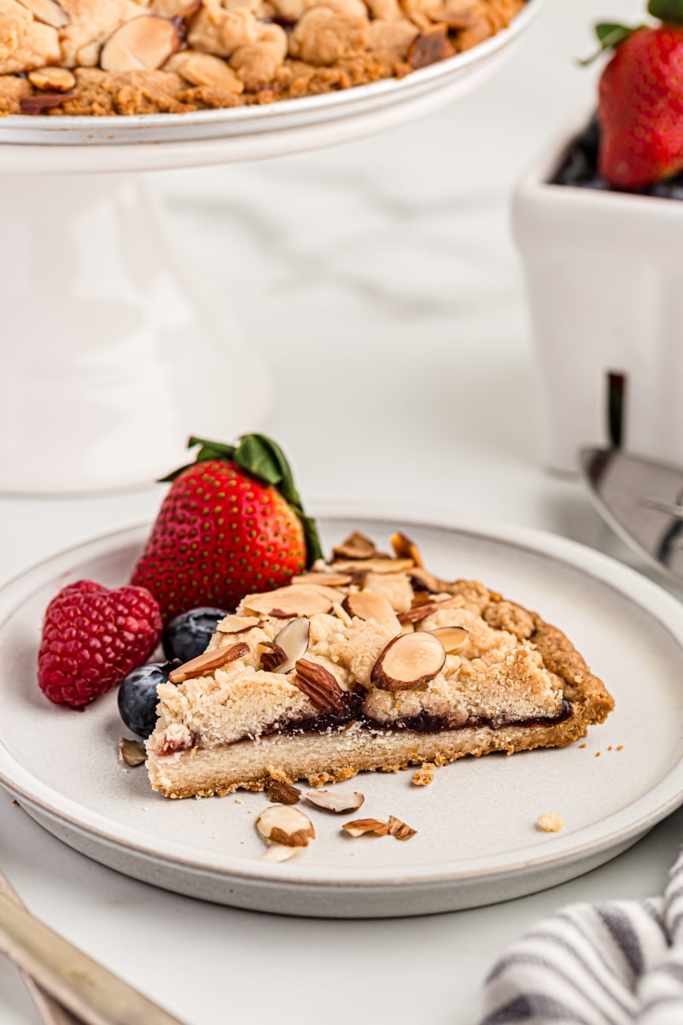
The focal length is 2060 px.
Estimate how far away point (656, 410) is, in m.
0.616
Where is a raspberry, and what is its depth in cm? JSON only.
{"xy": [94, 640], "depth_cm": 47.6}
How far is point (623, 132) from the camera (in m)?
0.591
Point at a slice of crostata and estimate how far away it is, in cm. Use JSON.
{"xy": [368, 682], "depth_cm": 45.8}
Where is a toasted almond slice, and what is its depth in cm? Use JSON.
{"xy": [288, 601], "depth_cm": 48.2}
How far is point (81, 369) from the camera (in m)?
0.614
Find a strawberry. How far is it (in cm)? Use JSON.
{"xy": [227, 529], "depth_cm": 49.8}
